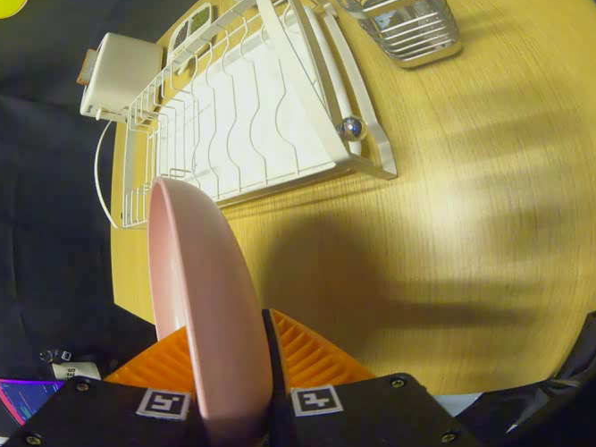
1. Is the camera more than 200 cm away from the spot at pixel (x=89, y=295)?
no
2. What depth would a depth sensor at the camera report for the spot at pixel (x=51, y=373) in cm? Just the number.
68.9
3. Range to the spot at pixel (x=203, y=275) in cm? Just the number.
8.7
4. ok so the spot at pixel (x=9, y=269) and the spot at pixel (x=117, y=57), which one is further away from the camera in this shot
spot at pixel (x=9, y=269)
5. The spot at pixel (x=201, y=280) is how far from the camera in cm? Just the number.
8.6
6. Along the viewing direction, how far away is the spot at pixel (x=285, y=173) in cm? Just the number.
29.0
